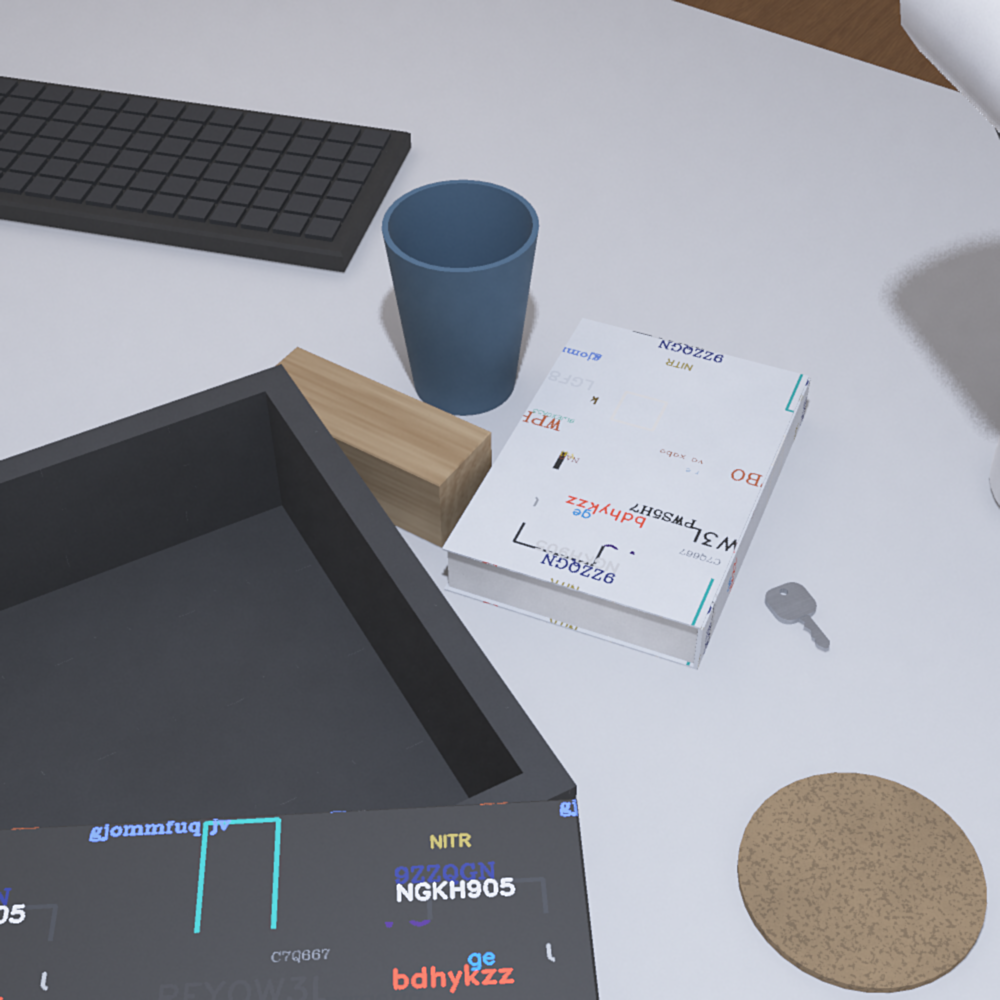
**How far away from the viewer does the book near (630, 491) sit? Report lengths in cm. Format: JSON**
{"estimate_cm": 72}

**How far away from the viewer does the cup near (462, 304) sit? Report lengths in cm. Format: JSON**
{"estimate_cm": 73}

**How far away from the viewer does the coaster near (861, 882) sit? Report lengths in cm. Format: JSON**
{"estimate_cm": 60}

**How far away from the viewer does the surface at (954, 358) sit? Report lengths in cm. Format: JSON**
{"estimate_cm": 83}

